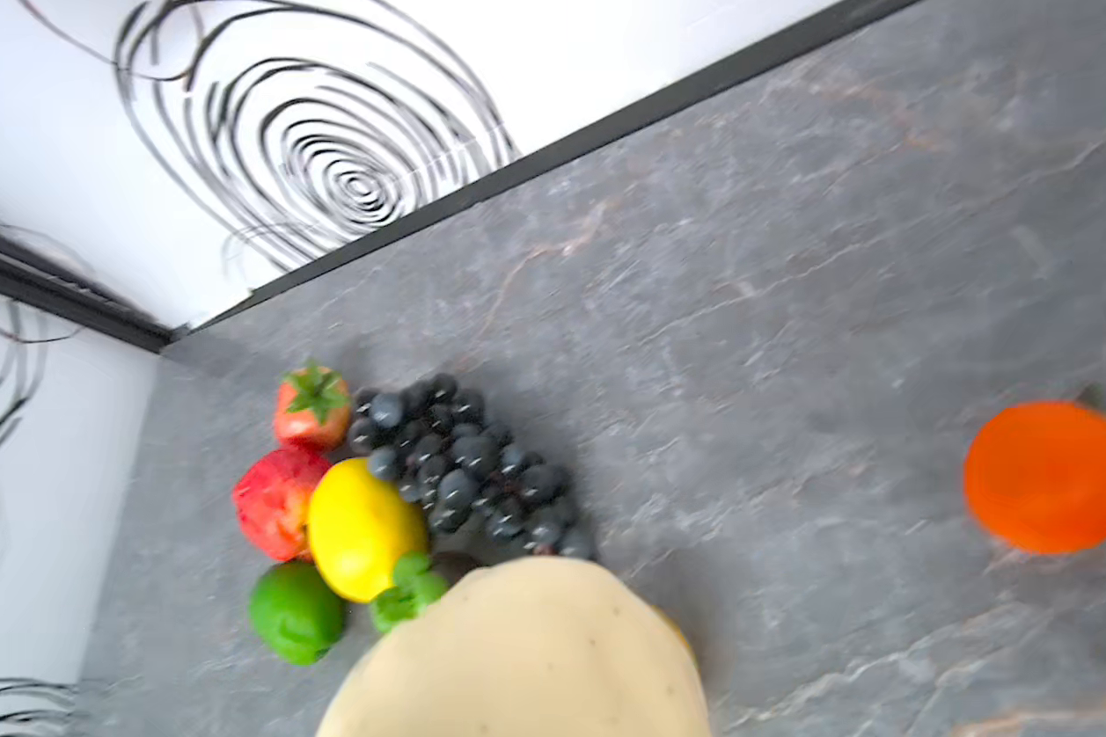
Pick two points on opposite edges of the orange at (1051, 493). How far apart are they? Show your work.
Actual size ≈ 4.2 cm
Endpoints: (1051, 401), (1051, 553)
Size in pixels = 553 − 401 = 152 px
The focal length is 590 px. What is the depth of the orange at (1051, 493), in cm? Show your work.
Distance from the camera = focal length × actual size ÷ size in pixels = 590 × 4.2 ÷ 152 = 16.3 cm
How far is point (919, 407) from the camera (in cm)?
22.5
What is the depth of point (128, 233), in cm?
61.0
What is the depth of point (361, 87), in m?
0.41
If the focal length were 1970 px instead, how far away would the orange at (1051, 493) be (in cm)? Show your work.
Distance from the camera = focal length × actual size ÷ size in pixels = 1970 × 4.2 ÷ 152 = 54.4 cm
